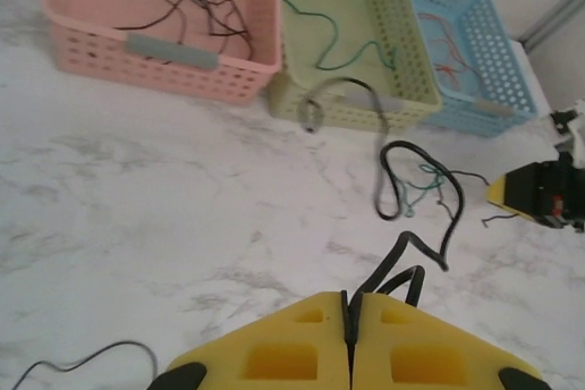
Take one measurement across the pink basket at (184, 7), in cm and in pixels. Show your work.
True size ≈ 22.3 cm
Opposite edges: (45, 7), (278, 7)
Size in pixels = 278 - 45 = 233 px
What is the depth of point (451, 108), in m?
0.617
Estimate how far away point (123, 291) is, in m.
0.367
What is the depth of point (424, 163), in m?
0.621
